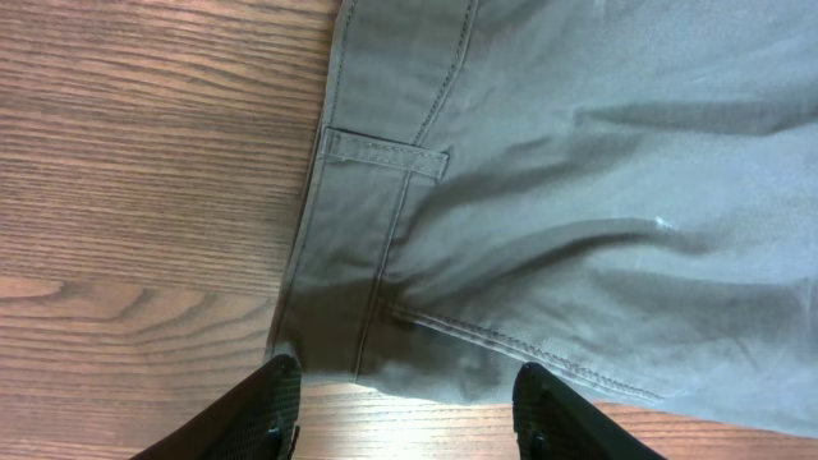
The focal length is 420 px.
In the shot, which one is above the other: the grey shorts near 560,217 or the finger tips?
In the shot, the grey shorts near 560,217 is above the finger tips.
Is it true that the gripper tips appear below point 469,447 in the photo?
No.
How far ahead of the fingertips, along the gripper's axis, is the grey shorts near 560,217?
I'd say 10.4 centimeters.
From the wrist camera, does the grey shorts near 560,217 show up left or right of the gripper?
The answer is right.
